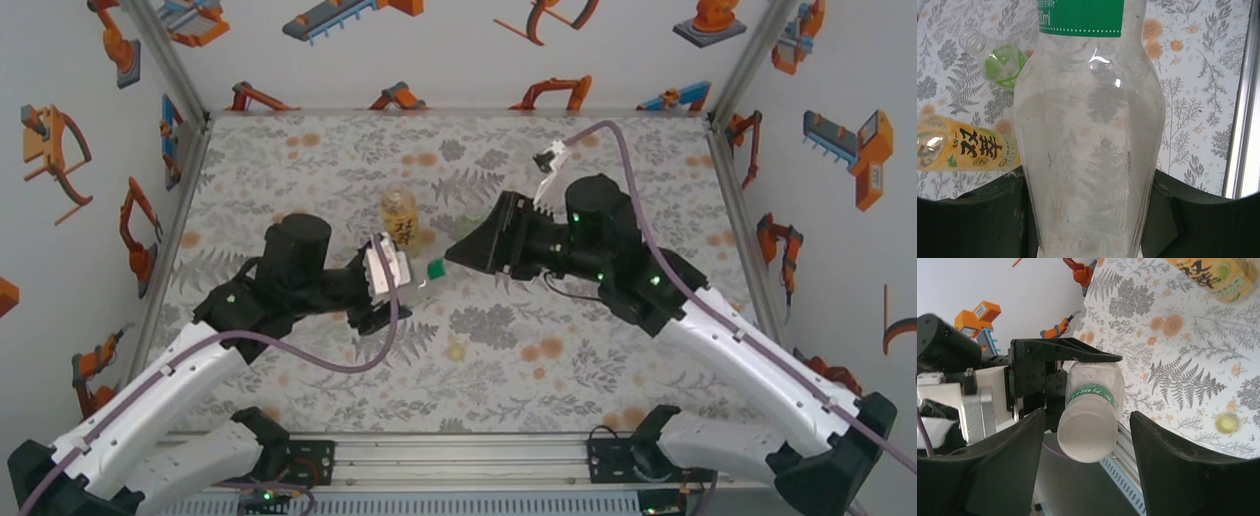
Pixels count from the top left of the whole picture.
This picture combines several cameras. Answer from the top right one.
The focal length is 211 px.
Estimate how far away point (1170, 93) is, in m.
0.339
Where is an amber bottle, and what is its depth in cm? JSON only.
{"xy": [965, 148], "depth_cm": 23.8}
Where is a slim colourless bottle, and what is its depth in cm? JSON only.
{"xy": [1088, 124], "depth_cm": 7.1}
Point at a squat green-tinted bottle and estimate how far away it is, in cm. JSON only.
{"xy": [1003, 59], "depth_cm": 28.1}
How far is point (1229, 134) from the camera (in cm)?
30.8
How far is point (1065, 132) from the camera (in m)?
0.073
